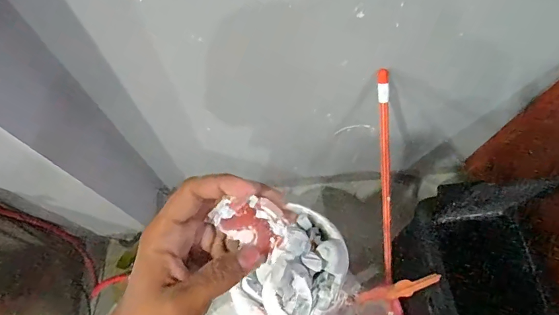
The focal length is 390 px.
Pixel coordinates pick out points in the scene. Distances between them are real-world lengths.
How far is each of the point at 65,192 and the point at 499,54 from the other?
113.4 cm

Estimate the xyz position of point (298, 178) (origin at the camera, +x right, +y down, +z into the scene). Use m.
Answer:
(0.063, 0.070, 1.306)

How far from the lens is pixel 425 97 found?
1.133 m

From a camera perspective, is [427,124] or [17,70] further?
[427,124]

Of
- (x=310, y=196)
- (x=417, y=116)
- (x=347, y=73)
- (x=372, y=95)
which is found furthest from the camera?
(x=310, y=196)

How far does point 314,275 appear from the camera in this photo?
1.035m

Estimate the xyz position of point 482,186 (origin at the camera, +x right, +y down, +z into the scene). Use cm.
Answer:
(51.9, 7.5, 99.8)

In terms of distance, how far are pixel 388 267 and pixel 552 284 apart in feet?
1.231

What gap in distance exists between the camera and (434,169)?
1427mm

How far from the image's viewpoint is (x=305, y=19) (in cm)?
70.4

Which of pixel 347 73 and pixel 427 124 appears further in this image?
pixel 427 124

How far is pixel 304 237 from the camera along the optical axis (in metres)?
1.064

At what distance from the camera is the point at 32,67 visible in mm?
720

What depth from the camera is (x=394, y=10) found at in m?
0.684

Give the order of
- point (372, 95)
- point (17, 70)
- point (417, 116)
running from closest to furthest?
point (17, 70)
point (372, 95)
point (417, 116)

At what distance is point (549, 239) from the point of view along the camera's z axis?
3.034 ft

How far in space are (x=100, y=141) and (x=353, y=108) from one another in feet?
2.037

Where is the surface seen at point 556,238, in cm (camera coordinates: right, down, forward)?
(64.8, 19.0, 91.5)

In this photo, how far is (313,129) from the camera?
1.076 meters

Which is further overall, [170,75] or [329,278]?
[329,278]

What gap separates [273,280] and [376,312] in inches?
17.73

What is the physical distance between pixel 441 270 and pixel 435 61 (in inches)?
21.90

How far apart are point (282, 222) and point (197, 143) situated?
757 millimetres
